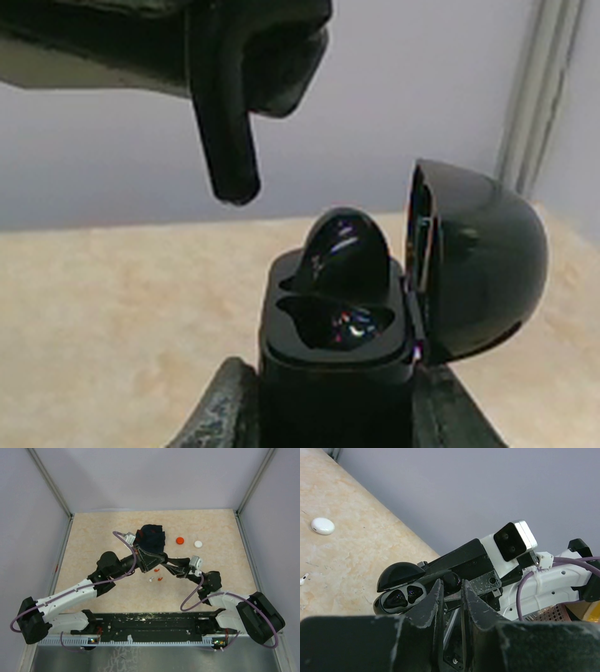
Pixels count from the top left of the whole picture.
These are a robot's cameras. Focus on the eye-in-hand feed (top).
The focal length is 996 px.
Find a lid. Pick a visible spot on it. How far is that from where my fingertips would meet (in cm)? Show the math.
Where the fingertips would meet: at (357, 383), depth ≈ 14.9 cm
Lid: at (477, 261), depth ≈ 12.9 cm
Forward = object depth - fingertip depth = 12.9 - 14.9 = -2.0 cm
Right of the fingertips ≈ 1.6 cm
Down from the fingertips ≈ -1.8 cm
Distance = √(forward² + right² + down²) = √((-2.0)² + 1.6² + (-1.8)²) = 3.1 cm
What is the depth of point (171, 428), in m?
0.559
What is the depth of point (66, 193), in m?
0.819
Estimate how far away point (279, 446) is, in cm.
12.8
